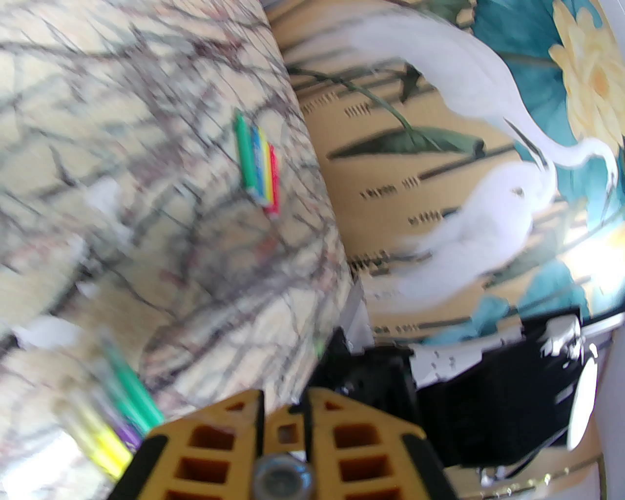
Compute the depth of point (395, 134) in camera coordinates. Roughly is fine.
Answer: 26 in
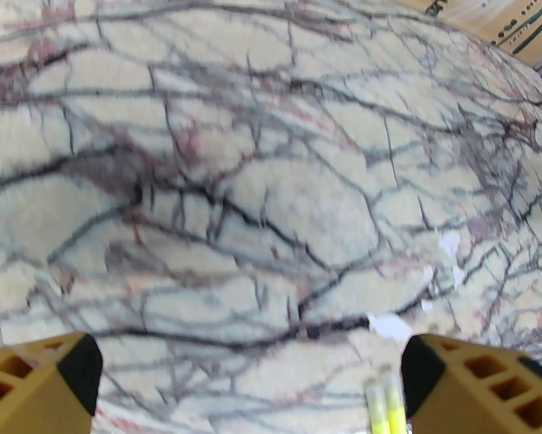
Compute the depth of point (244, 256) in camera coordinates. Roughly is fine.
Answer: 10 in
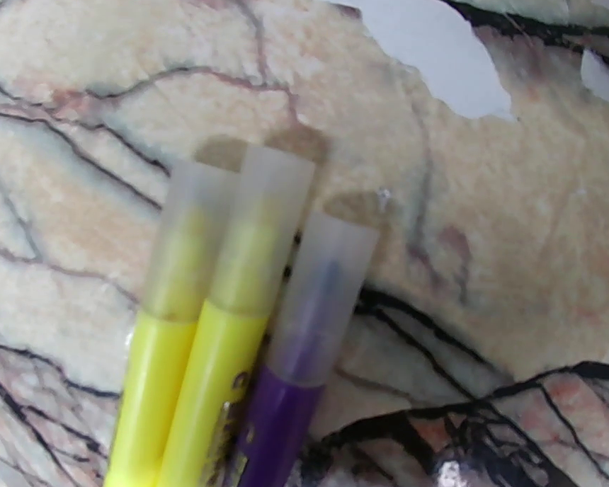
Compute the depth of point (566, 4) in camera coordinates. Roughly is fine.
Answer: 4 in
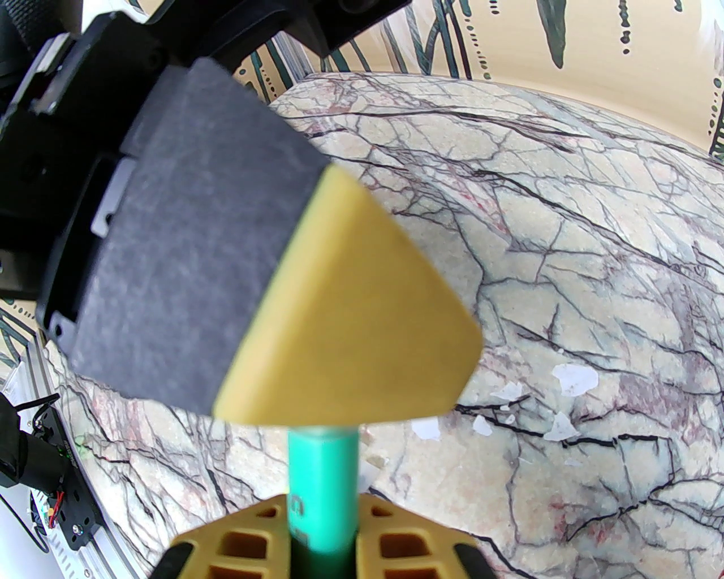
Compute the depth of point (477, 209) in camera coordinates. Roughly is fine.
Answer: 13 in
